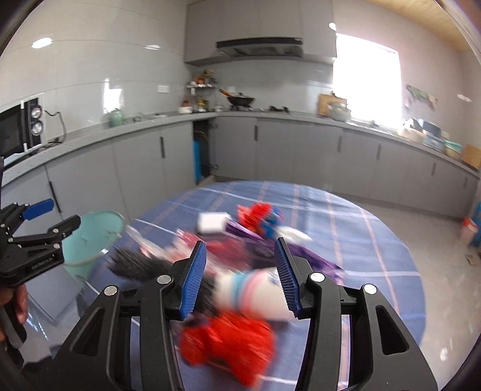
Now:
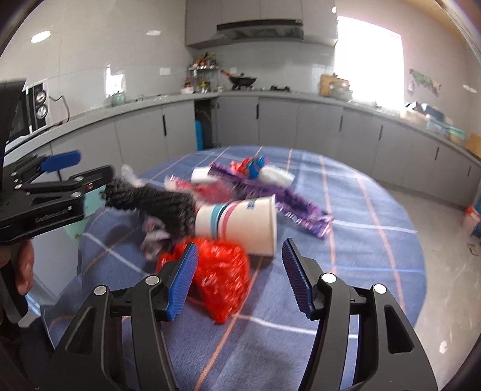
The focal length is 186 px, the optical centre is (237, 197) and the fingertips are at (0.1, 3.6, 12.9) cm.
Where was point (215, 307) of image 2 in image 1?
[241, 373]
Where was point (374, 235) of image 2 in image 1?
[382, 282]
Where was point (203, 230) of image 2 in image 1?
[223, 303]
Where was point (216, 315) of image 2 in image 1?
[242, 380]
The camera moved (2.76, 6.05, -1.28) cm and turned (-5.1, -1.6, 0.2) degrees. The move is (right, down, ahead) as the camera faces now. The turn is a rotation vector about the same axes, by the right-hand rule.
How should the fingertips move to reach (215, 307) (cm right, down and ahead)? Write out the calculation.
Same point in image 1: (241, 373)
Lens distortion: too large to triangulate
Estimated depth ≈ 13.3 cm
Right of the camera ≈ -1.8 cm
Down from the camera ≈ 9.1 cm
Offset = (right, down, depth) - fingertips = (-1.8, 9.1, 13.3) - (0.1, 3.6, 12.9) = (-1.9, 5.5, 0.4) cm
Between the fingers? no
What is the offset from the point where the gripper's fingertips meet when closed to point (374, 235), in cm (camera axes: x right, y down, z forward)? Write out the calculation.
Same point in image 1: (382, 282)
Lens distortion: too large to triangulate
Estimated depth ≈ 22.4 cm
Right of the camera ≈ 21.0 cm
Down from the camera ≈ 5.8 cm
Offset = (right, down, depth) - fingertips = (21.0, 5.8, 22.4) - (0.1, 3.6, 12.9) = (20.9, 2.2, 9.5) cm
Between the fingers? no
